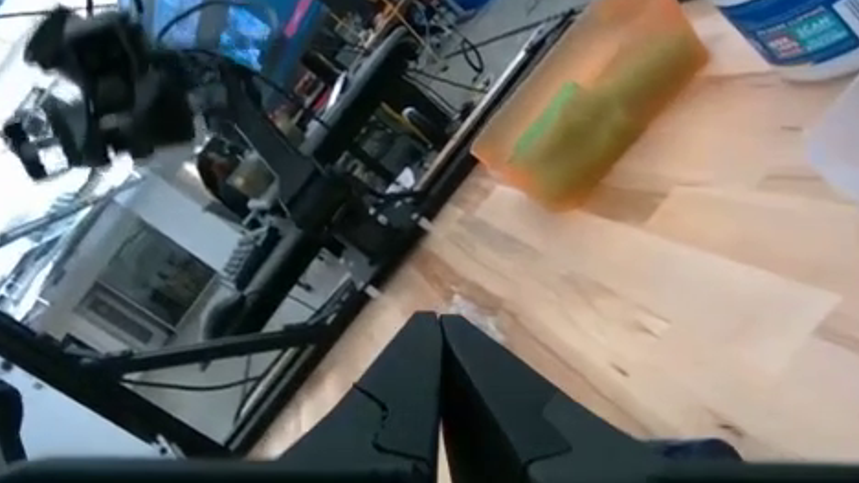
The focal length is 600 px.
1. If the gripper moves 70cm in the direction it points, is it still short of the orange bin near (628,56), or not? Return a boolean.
False
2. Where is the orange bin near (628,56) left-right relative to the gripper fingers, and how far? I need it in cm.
Right: 17.4cm
